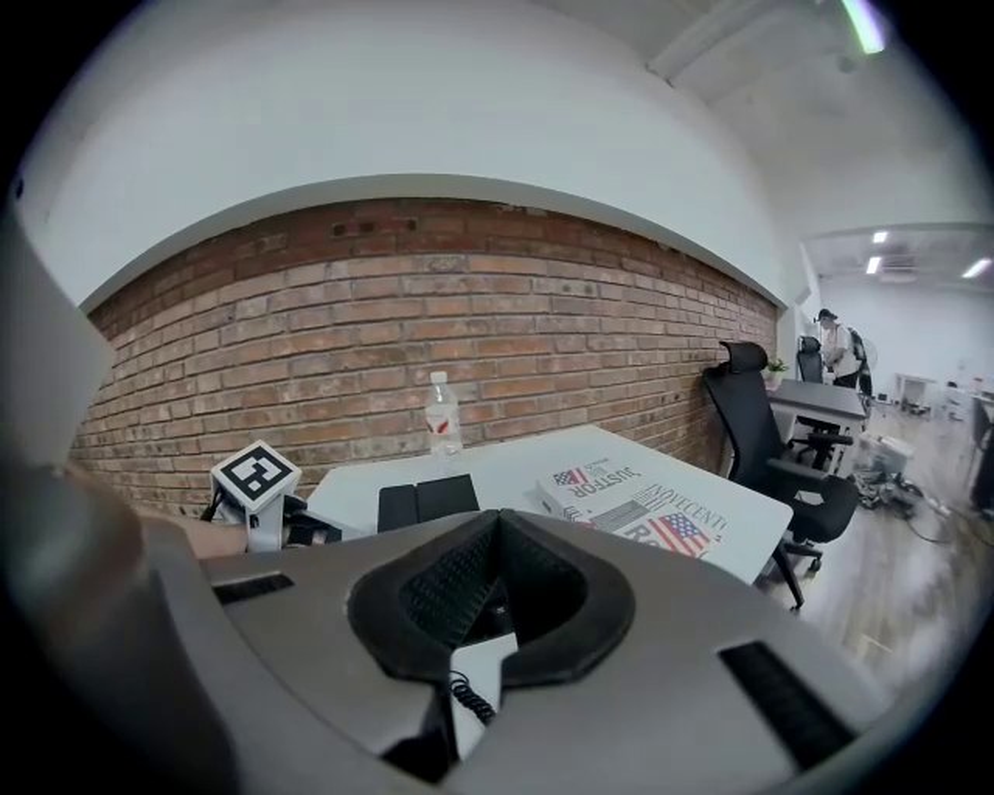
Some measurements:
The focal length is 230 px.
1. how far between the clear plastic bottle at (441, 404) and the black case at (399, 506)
241 mm
